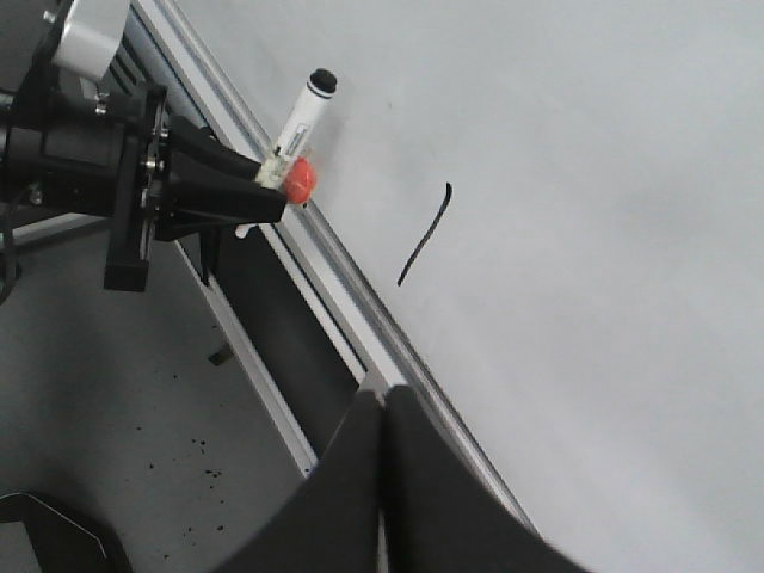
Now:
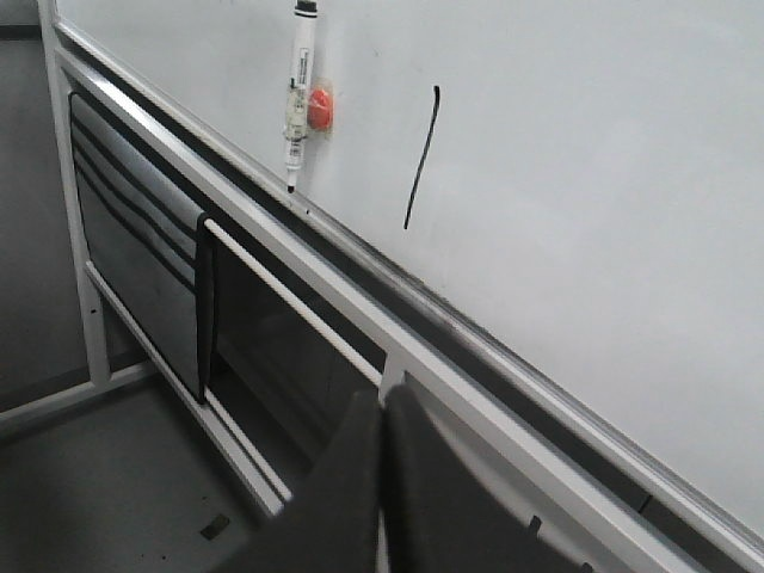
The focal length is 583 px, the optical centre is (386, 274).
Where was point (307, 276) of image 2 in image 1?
[301, 260]
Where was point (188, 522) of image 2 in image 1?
[197, 347]
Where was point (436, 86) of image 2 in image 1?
[448, 183]
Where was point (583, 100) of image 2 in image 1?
[602, 305]
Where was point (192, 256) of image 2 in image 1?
hidden
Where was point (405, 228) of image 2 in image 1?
[398, 284]
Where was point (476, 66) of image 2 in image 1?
[497, 192]
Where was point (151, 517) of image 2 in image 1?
[164, 339]
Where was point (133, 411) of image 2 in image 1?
hidden
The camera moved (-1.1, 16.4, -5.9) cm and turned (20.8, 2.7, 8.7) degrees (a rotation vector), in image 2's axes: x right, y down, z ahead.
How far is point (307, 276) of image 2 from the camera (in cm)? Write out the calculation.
Same point in image 1: (301, 260)
Lens distortion: small
With the camera's turn undone = (301, 260) rotated by (-20.8, -2.7, -8.7) degrees = (282, 496)
Disparity in y = 496 − 276 = 220 px
Pixels from centre = 496 − 274 = 222 px
Depth = (focal length × move down − pixels from centre × move ahead) ÷ disparity = (583 × 16.4 − 222 × (-5.9)) ÷ 220 = (9561.2 − (-1309.8)) ÷ 220 = 10871 ÷ 220 = 49.4 cm
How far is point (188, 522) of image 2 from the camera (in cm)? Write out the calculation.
Same point in image 1: (197, 347)
Lens distortion: small
With the camera's turn undone = (197, 347) rotated by (-20.8, -2.7, -8.7) degrees = (171, 623)
Disparity in y = 623 − 522 = 101 px
Pixels from centre = 623 − 274 = 349 px
Depth = (focal length × move down − pixels from centre × move ahead) ÷ disparity = (583 × 16.4 − 349 × (-5.9)) ÷ 101 = (9561.2 − (-2059.1)) ÷ 101 = 11620.3 ÷ 101 = 115.1 cm
